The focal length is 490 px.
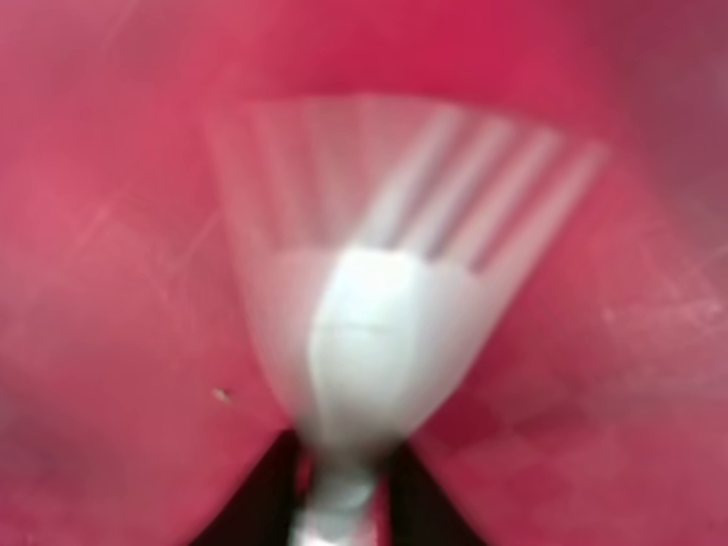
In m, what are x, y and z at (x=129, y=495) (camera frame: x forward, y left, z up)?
(0.116, 0.057, -0.054)

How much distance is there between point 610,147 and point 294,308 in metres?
0.050

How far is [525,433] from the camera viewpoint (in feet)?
0.316

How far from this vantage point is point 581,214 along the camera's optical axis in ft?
0.227

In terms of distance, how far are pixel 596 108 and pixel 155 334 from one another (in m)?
0.078

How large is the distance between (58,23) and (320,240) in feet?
0.144

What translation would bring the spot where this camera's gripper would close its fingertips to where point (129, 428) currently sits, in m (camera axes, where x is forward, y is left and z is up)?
(0.008, 0.045, 0.001)

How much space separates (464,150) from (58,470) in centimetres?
11.6

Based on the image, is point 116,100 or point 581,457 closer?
point 116,100

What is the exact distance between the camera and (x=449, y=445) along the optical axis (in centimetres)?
10.0

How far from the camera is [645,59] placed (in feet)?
0.192

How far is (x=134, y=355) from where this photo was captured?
91 mm

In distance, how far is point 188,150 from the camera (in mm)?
68

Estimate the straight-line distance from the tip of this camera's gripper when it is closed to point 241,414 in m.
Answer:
0.021

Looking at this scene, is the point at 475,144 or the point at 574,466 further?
the point at 574,466

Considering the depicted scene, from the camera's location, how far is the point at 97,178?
0.071 meters

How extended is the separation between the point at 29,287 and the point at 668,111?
101 millimetres

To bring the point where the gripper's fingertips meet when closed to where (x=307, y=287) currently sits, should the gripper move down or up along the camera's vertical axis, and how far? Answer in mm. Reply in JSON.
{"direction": "up", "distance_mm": 32}

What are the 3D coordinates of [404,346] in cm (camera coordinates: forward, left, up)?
(8.1, -0.6, -1.2)

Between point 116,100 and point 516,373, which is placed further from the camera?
point 516,373

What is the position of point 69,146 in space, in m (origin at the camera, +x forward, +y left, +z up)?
(0.069, 0.043, 0.018)

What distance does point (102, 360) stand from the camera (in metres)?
0.092

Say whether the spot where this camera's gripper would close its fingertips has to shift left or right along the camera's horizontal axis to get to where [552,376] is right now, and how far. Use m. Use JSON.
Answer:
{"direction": "right", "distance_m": 0.038}

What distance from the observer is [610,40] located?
5.7 cm
